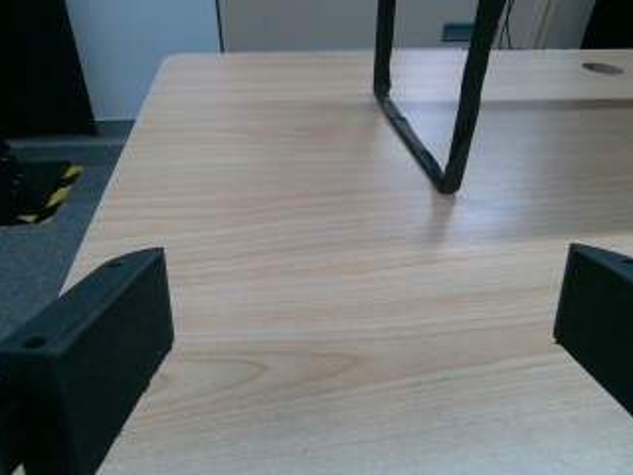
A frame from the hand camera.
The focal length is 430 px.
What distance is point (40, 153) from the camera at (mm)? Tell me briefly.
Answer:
In camera coordinates, point (40, 153) has a depth of 1672 mm.
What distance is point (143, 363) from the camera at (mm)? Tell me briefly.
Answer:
In camera coordinates, point (143, 363) has a depth of 81 mm.
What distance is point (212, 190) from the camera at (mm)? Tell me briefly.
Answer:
In camera coordinates, point (212, 190) has a depth of 283 mm.
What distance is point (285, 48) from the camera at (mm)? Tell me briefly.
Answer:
In camera coordinates, point (285, 48) has a depth of 1514 mm.
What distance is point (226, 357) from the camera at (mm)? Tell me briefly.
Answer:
In camera coordinates, point (226, 357) has a depth of 180 mm.
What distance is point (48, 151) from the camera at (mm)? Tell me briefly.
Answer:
In camera coordinates, point (48, 151) has a depth of 1683 mm.
